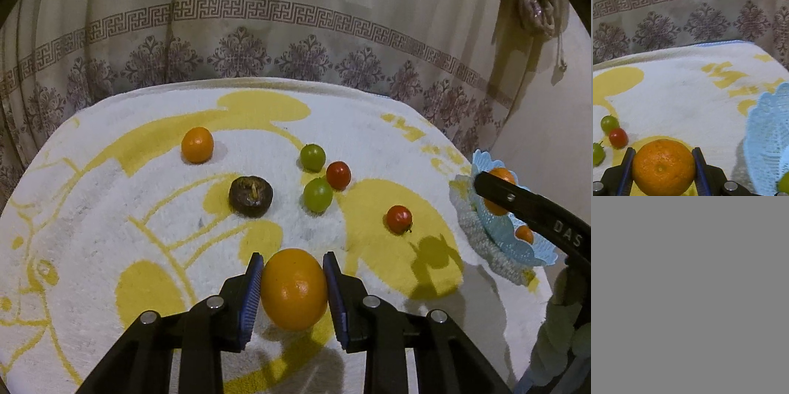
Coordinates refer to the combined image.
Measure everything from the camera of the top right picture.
Depth comparison of the surface at (666, 120) and the surface at (716, 194): the farther is the surface at (666, 120).
From the lens, the surface at (774, 131) is about 20.6 cm away.
Between the surface at (712, 8) and the surface at (686, 123), the more distant from the lens is the surface at (712, 8).
The difference in camera distance, the surface at (687, 55) minus the surface at (676, 135), is 17.8 cm.
Measured point to point, the surface at (686, 123) and the surface at (687, 55) are 21.6 cm apart.
distance from the surface at (774, 131) to the surface at (712, 8) is roughly 41.9 cm
The Euclidean distance from the surface at (676, 135) to the surface at (716, 194) measures 17.8 cm.
